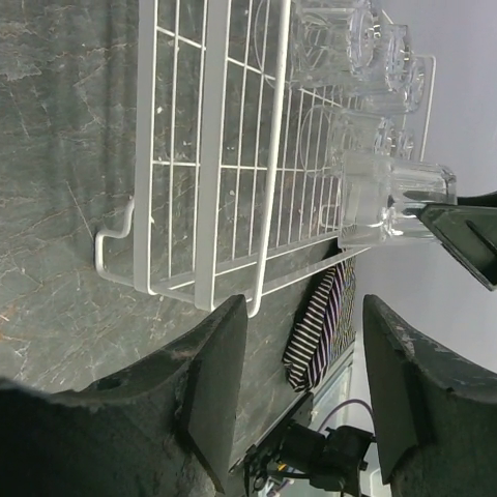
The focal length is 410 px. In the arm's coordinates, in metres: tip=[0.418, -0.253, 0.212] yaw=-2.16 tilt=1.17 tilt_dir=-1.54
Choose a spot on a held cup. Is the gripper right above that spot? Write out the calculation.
Held cup: pixel (386, 198)
Spot straight below the gripper: (3, 233)
Error right in the picture ≈ 0.187 m
Error up in the picture ≈ 0.003 m
Picture right, in the arm's axes = (cos(yaw), sin(yaw)) = (cos(-2.16), sin(-2.16)) = (-0.556, -0.831)
Picture up, in the arm's axes = (-sin(yaw), cos(yaw)) = (0.831, -0.556)
Move = error right × picture right + error up × picture up = 0.187 × (-0.556, -0.831) + 0.003 × (0.831, -0.556) = (-0.101, -0.157) m
Goal = tip + move = (0.418, -0.253) + (-0.101, -0.157) = (0.317, -0.410) m
Length of the move = √((-0.101)² + (-0.157)²) = 0.187 m
Lined up (within 0.02 m)? 0.187 ≥ 0.02, so no
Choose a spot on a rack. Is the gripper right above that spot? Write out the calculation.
Rack: pixel (232, 155)
Spot straight below the gripper: (3, 233)
Error right in the picture ≈ 0.223 m
Error up in the picture ≈ 0.026 m
Picture right, in the arm's axes = (cos(yaw), sin(yaw)) = (cos(-2.16), sin(-2.16)) = (-0.556, -0.831)
Picture up, in the arm's axes = (-sin(yaw), cos(yaw)) = (0.831, -0.556)
Move = error right × picture right + error up × picture up = 0.223 × (-0.556, -0.831) + 0.026 × (0.831, -0.556) = (-0.102, -0.200) m
Goal = tip + move = (0.418, -0.253) + (-0.102, -0.200) = (0.316, -0.453) m
Length of the move = √((-0.102)² + (-0.200)²) = 0.225 m
Lined up (within 0.02 m)? 0.225 ≥ 0.02, so no
